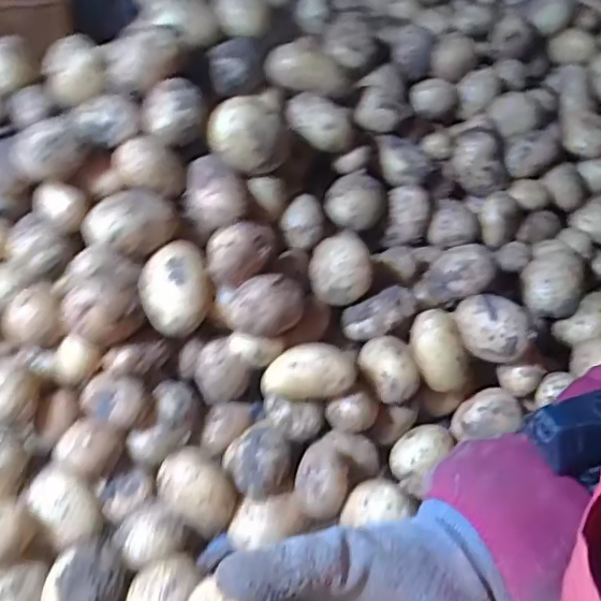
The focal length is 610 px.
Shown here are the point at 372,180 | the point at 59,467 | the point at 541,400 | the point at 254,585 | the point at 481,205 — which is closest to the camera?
the point at 254,585

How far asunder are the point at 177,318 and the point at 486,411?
256 millimetres

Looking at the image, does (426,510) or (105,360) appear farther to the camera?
(105,360)

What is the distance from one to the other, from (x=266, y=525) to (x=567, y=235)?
41.9cm

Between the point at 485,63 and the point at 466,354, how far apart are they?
1.312ft

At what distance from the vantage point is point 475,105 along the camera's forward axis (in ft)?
2.19

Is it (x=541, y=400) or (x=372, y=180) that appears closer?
(x=541, y=400)

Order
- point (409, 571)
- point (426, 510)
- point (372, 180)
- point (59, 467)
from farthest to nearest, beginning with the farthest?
point (372, 180) → point (59, 467) → point (426, 510) → point (409, 571)

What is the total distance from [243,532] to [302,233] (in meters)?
0.25

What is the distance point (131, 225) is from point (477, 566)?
0.32 meters

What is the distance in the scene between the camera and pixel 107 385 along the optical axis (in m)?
0.46

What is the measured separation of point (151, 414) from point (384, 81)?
0.39 metres

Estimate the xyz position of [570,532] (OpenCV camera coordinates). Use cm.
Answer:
(13.3, 11.4, 29.8)

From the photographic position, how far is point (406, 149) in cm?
59.2

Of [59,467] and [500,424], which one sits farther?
[500,424]

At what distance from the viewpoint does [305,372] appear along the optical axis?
44.0 cm

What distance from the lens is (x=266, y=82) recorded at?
0.57m

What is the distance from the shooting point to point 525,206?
0.62 meters

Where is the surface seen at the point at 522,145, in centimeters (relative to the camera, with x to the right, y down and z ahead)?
(22.9, -16.0, 62.7)

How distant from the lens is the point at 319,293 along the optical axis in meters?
0.47

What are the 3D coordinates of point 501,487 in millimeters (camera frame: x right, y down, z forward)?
(104, 97, 313)

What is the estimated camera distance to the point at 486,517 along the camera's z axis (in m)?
0.31

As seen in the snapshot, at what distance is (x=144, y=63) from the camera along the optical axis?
491 millimetres
